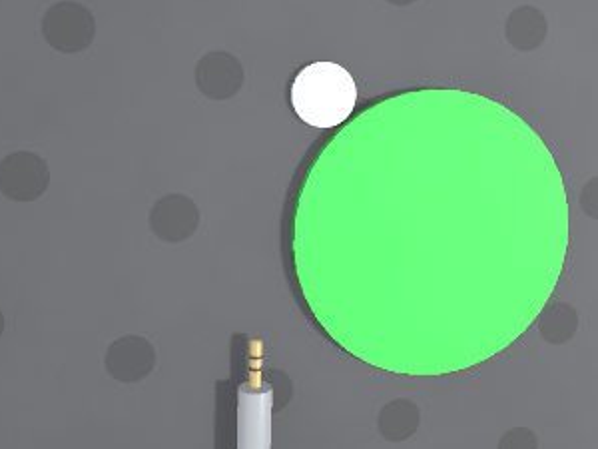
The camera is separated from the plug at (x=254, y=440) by 23.5 cm.
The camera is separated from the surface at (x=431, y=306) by 24.4 cm.
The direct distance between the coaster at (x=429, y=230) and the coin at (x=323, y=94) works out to 5.2 cm.
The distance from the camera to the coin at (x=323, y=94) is 22.7 cm.
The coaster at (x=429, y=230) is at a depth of 23.9 cm.
